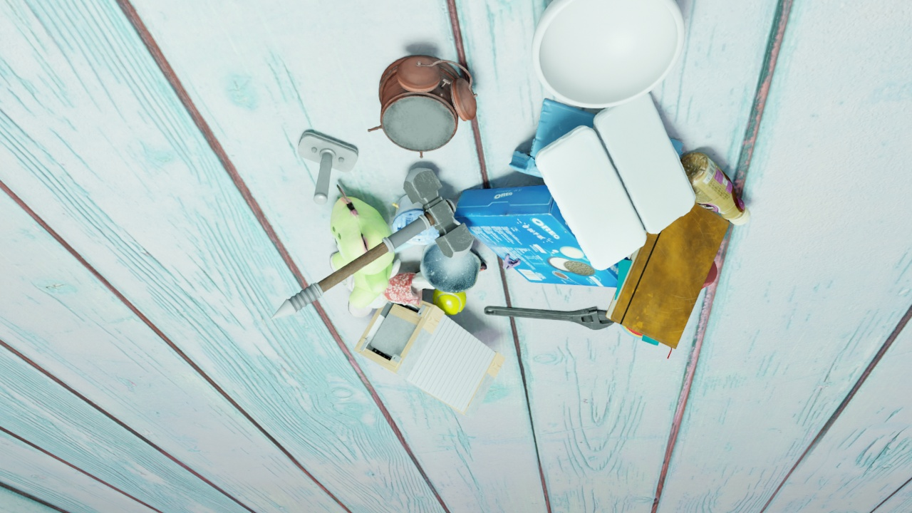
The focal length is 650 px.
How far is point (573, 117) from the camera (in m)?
0.921
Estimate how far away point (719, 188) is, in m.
0.983
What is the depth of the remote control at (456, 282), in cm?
123.3
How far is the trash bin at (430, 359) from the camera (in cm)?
131.3
